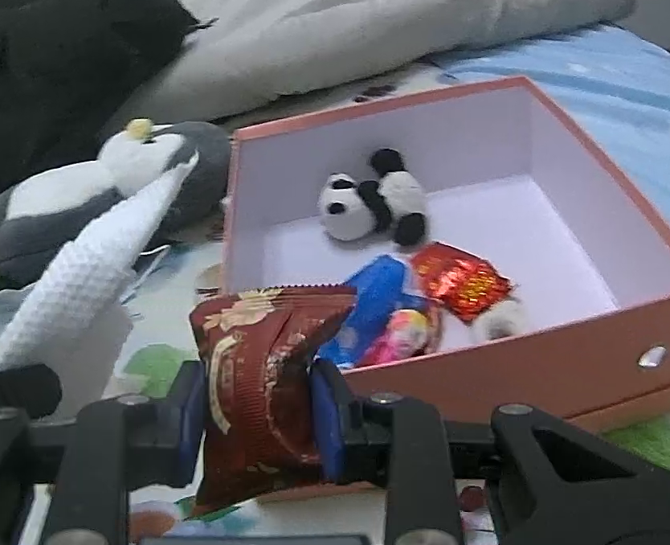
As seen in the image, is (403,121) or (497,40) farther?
(497,40)

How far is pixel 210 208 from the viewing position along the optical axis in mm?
649

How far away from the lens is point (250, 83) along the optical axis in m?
0.784

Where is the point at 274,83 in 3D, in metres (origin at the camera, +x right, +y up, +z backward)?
(-0.081, 0.263, -0.799)

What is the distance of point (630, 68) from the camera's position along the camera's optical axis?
80.9 cm

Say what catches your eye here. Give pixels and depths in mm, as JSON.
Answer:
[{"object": "box", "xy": [637, 215], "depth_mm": 397}, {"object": "red packet", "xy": [263, 377], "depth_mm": 132}, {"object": "panda", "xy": [371, 205], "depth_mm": 572}]

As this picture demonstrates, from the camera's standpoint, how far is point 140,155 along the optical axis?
60.3 cm

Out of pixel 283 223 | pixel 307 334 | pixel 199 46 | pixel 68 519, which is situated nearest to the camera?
pixel 68 519

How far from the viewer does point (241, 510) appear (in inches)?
15.19

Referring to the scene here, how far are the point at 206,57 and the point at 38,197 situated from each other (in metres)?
0.324

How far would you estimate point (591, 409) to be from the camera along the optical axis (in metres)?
0.358

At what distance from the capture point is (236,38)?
2.580 feet

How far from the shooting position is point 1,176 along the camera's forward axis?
0.681 meters

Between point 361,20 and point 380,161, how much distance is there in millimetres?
323

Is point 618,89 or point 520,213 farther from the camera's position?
point 618,89

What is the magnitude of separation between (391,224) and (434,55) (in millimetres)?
453

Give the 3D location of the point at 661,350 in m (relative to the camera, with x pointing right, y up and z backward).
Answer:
(0.207, -0.051, -0.334)

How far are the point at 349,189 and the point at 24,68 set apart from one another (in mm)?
485
